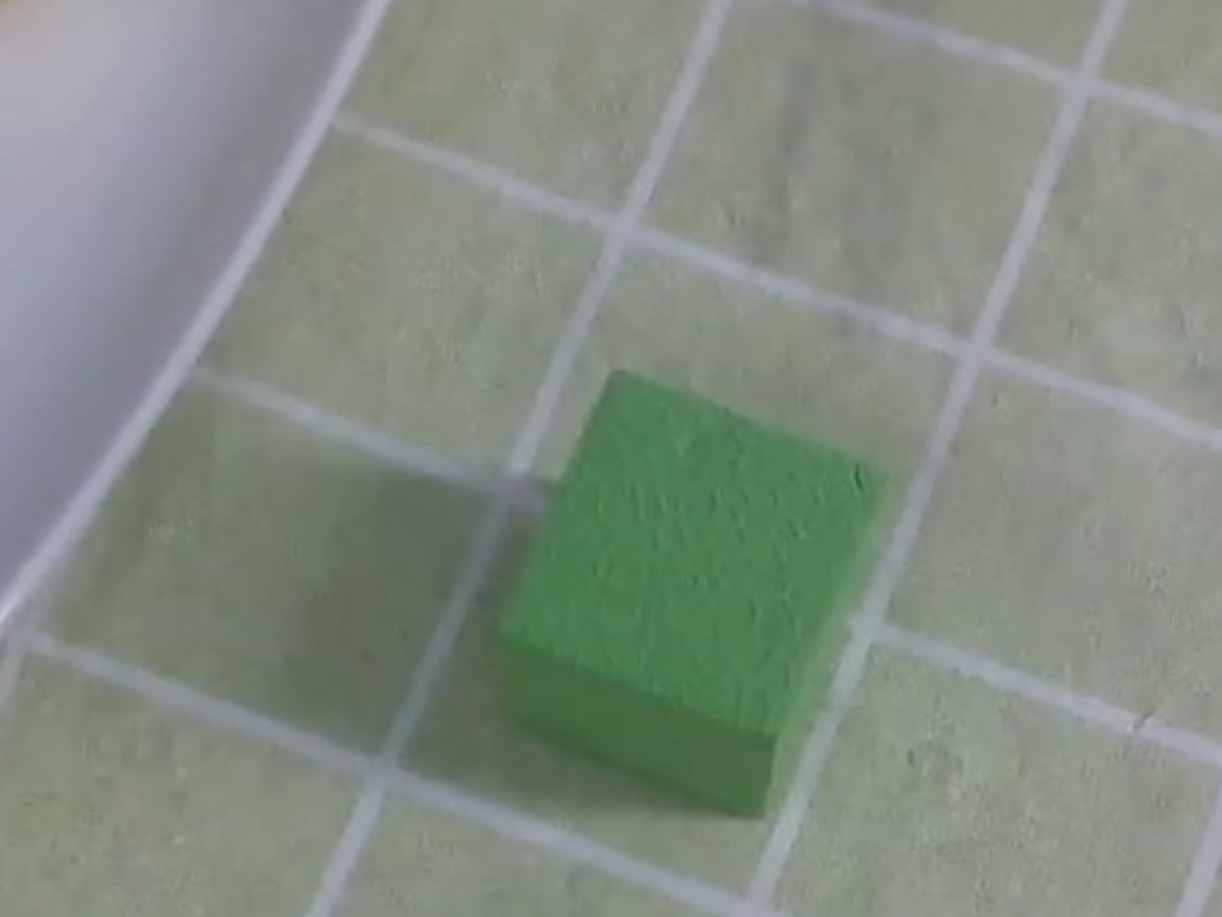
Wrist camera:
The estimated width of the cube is four centimetres.
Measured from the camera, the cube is twenty-eight centimetres away.
